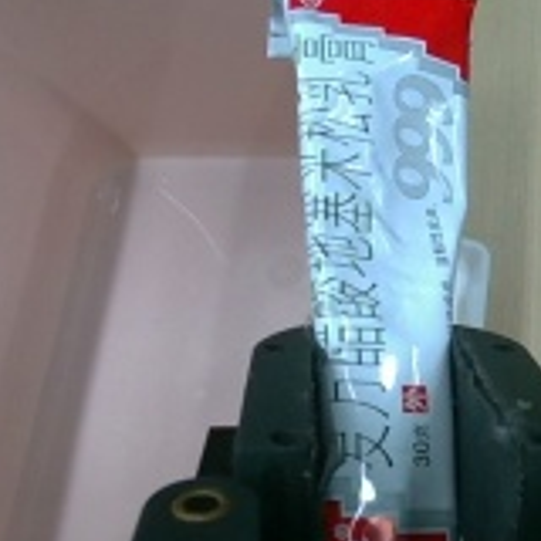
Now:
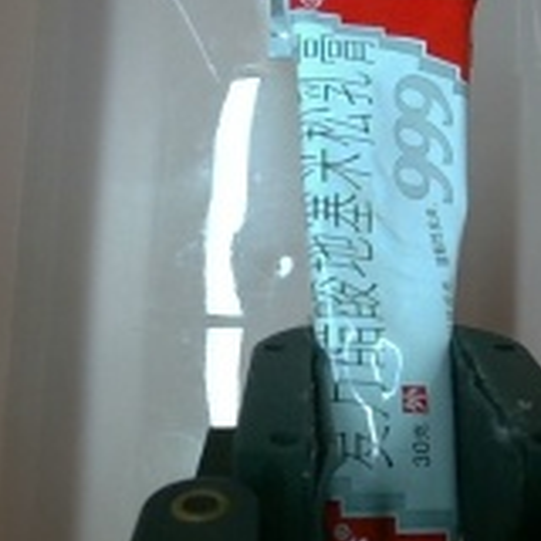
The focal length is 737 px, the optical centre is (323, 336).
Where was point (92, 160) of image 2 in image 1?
[102, 320]
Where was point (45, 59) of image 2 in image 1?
[84, 255]
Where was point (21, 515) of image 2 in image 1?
out of view
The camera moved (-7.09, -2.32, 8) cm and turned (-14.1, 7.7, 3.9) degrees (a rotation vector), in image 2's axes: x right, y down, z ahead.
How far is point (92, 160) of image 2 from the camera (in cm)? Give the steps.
Same point in image 1: (102, 320)
Lens distortion: small
With the camera's turn undone = (102, 320) rotated by (14.1, -7.7, -3.9) degrees = (-29, 148)
Disparity in x = -29 - 92 = -121 px
Pixels from centre = -29 - 323 = -352 px
Depth = (focal length * move right - pixels from centre * move ahead) / disparity = (737 * (-7.09) - (-352) * 8) / (-121) = (-5225.33 - (-2816)) / (-121) = -2409.33 / (-121) = 19.9 cm
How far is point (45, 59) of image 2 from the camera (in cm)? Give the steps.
Same point in image 1: (84, 255)
Lens distortion: small
With the camera's turn undone = (84, 255) rotated by (14.1, -7.7, -3.9) degrees = (-62, 74)
Disparity in x = -62 - 45 = -107 px
Pixels from centre = -62 - 323 = -385 px
Depth = (focal length * move right - pixels from centre * move ahead) / disparity = (737 * (-7.09) - (-385) * 8) / (-107) = (-5225.33 - (-3080)) / (-107) = -2145.33 / (-107) = 20.0 cm
